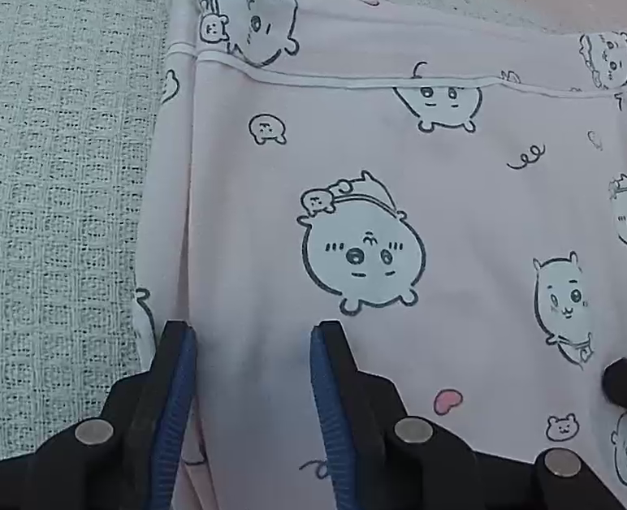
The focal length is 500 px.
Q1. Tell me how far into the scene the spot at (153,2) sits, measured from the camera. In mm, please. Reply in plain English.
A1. The depth of the spot at (153,2) is 168 mm.

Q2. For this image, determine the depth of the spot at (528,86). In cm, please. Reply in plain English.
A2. The range from the camera to the spot at (528,86) is 21.5 cm.

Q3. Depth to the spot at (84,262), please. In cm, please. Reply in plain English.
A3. In camera coordinates, the spot at (84,262) has a depth of 13.6 cm.

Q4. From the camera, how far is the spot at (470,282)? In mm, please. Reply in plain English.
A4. The range from the camera to the spot at (470,282) is 172 mm.

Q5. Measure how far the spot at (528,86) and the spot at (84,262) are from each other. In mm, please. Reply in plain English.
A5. The distance separating the spot at (528,86) and the spot at (84,262) is roughly 205 mm.

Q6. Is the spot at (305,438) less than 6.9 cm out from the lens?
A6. No

